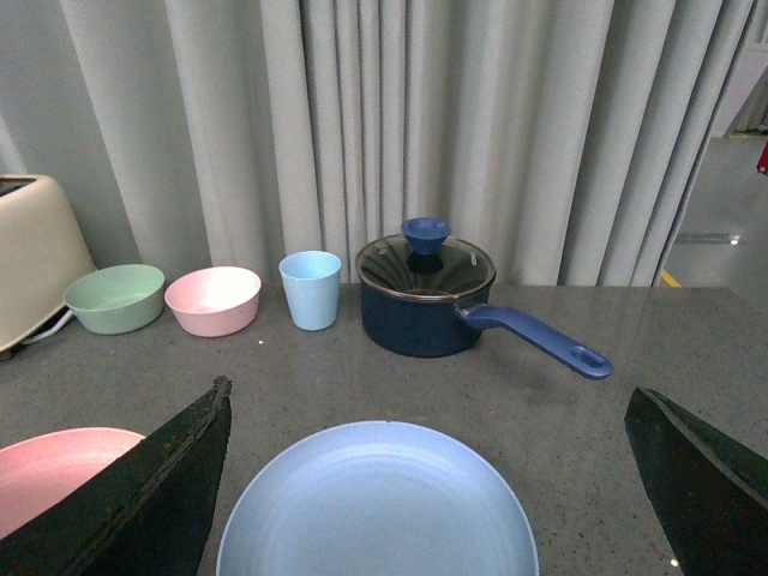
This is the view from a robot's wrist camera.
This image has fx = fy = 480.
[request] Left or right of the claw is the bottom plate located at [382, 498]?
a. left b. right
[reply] a
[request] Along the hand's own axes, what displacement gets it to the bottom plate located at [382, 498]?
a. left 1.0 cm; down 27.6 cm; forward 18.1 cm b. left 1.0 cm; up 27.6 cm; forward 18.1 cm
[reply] a
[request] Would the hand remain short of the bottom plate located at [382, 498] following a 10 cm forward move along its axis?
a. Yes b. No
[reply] a
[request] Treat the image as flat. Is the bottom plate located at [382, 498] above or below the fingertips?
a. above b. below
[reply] b
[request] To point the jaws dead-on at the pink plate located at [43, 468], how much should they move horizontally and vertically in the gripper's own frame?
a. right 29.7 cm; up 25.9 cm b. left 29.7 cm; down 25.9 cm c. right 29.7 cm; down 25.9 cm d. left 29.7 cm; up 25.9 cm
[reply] b
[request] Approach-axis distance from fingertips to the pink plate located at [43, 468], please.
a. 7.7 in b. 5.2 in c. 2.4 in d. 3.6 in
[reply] a
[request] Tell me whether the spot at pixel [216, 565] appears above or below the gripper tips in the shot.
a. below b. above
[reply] a
